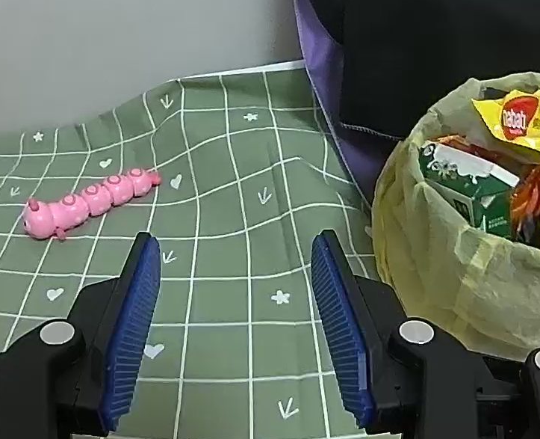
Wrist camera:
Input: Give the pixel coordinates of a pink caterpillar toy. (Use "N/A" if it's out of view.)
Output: [89, 200]
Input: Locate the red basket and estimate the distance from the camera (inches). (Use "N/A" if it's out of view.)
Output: N/A
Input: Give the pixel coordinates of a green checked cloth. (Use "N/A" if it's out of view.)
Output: [221, 226]
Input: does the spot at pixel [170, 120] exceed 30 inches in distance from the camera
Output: no
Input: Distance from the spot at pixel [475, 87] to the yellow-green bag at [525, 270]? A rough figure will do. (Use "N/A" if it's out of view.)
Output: ~7 inches
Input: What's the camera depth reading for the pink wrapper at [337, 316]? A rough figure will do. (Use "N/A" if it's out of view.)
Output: N/A
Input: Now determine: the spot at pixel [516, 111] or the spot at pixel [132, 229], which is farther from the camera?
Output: the spot at pixel [132, 229]
